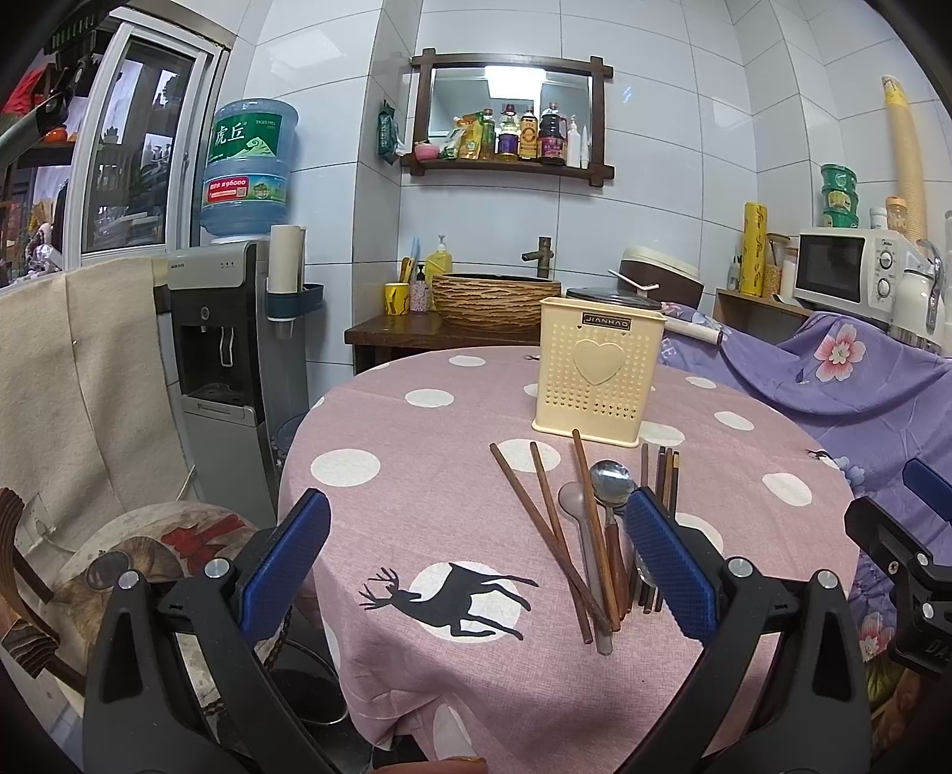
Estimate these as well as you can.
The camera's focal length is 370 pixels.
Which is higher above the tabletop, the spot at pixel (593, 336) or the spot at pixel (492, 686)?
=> spot at pixel (593, 336)
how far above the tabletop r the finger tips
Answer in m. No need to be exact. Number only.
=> 0.12
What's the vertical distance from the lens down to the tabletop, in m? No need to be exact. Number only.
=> 0.20
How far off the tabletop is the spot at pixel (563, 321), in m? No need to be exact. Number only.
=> 0.14
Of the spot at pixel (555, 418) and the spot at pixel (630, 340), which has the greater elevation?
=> spot at pixel (630, 340)
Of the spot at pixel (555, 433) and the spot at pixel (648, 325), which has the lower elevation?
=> spot at pixel (555, 433)
